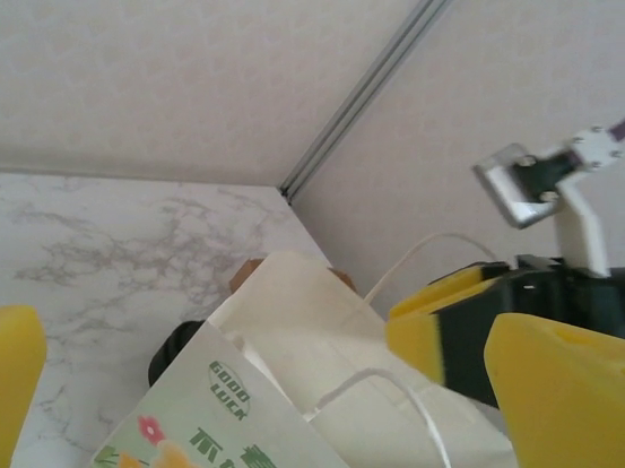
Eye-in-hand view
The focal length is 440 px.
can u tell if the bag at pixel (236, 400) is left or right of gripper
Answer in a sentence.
From the hand's current position, the bag at pixel (236, 400) is to the left.

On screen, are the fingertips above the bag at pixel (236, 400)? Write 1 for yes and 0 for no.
1.

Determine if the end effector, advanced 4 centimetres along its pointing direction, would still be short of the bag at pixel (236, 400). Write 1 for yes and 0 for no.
1

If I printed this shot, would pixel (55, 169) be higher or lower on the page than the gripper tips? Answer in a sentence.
In the shot, pixel (55, 169) appears higher than the gripper tips.

